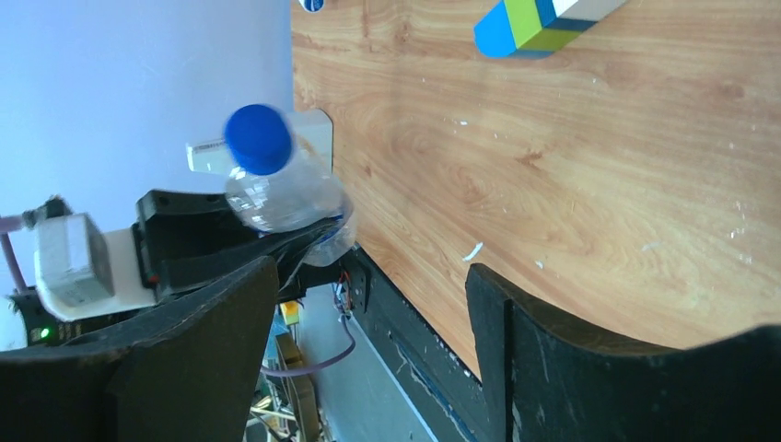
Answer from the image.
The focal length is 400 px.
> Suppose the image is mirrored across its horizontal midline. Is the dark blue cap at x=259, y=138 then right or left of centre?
Left
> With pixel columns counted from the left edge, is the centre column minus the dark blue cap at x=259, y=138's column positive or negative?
Positive
